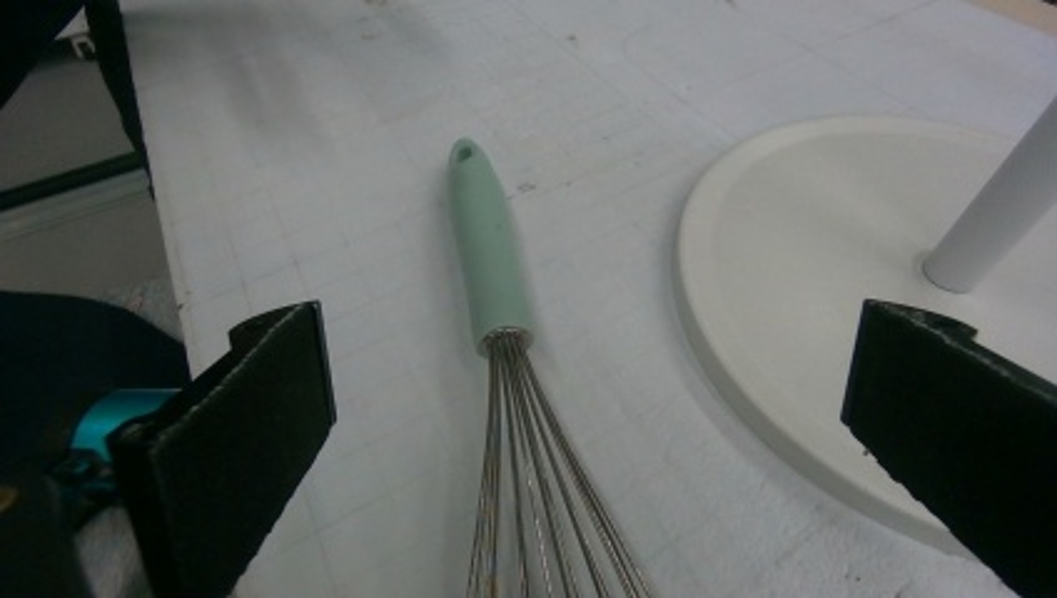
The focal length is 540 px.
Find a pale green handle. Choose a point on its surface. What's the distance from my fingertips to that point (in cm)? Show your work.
Where the fingertips would meet: pixel (570, 330), depth ≈ 11.2 cm
Pale green handle: pixel (489, 257), depth ≈ 20.8 cm
Forward = object depth - fingertip depth = 20.8 - 11.2 = 9.6 cm
Right of the fingertips ≈ -2.3 cm
Down from the fingertips ≈ -2.2 cm
Total distance = sqrt(forward^2 + right^2 + down^2) = sqrt(9.6^2 + (-2.3)^2 + (-2.2)^2) = 10.1 cm
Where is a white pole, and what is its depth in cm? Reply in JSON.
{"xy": [1015, 200], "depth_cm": 17.4}
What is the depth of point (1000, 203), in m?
0.177
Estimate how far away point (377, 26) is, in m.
0.373
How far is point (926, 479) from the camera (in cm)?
7.8
